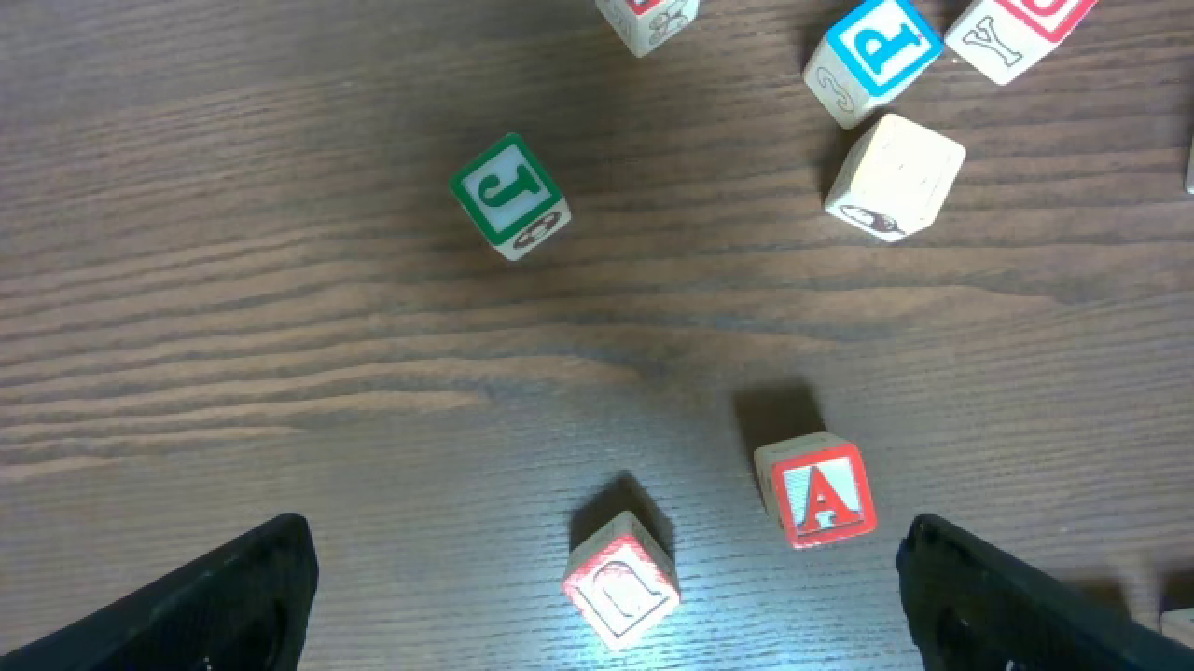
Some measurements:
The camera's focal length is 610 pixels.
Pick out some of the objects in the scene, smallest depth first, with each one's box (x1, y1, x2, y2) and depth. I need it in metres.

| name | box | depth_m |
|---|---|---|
| wooden alphabet block | [754, 432, 879, 550] | 0.200 |
| wooden alphabet block | [825, 114, 966, 242] | 0.202 |
| wooden alphabet block | [563, 511, 681, 650] | 0.202 |
| wooden alphabet block | [802, 0, 944, 129] | 0.204 |
| wooden alphabet block | [451, 134, 571, 261] | 0.208 |

